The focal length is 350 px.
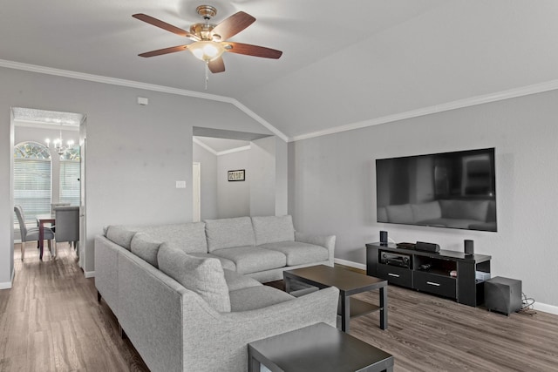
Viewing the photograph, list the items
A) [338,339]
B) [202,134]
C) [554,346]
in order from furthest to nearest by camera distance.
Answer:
[202,134]
[554,346]
[338,339]

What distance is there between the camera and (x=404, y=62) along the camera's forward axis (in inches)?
148

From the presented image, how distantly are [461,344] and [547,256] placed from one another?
1484 mm

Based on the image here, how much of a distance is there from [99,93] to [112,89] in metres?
0.18

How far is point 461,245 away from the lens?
4.03 m

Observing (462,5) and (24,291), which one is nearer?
(462,5)

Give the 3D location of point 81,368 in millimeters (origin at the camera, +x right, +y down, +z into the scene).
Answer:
(-1314, 1213, 2318)

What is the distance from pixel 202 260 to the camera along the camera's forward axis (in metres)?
1.86

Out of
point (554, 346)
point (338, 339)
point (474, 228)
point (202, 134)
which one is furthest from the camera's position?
point (202, 134)

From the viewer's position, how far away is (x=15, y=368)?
2312 millimetres

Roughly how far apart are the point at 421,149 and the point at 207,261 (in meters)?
3.53

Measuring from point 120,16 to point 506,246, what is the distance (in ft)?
14.5

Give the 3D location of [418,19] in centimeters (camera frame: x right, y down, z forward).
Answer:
(127, -151, 317)

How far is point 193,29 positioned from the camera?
120 inches

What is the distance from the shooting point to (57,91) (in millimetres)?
4508

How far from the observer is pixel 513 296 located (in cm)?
332

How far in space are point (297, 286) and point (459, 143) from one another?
249 centimetres

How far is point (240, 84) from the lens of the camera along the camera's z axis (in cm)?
507

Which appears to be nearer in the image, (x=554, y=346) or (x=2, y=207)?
(x=554, y=346)

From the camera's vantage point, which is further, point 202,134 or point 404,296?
point 202,134

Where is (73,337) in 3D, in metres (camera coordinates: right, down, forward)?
(-1.65, 1.22, 2.79)

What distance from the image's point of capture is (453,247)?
4094 mm

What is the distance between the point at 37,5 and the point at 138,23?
78 cm
